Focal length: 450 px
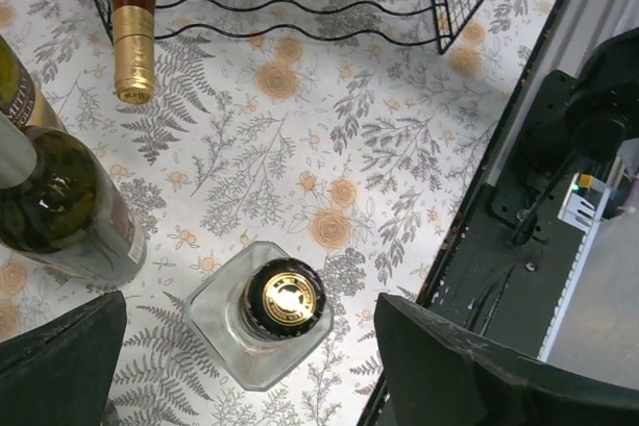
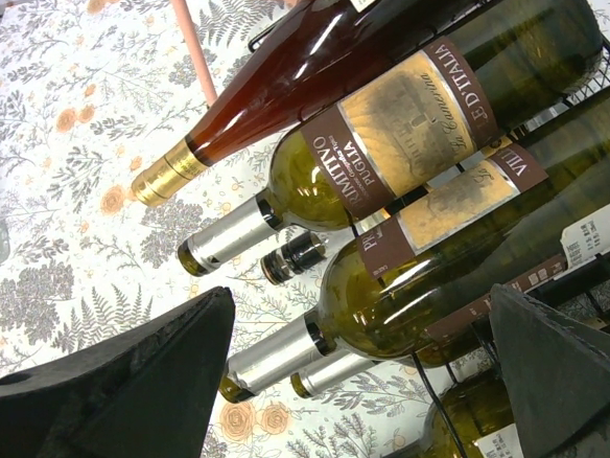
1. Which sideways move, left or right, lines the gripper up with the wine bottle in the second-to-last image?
Left
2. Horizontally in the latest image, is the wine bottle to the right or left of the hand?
Right
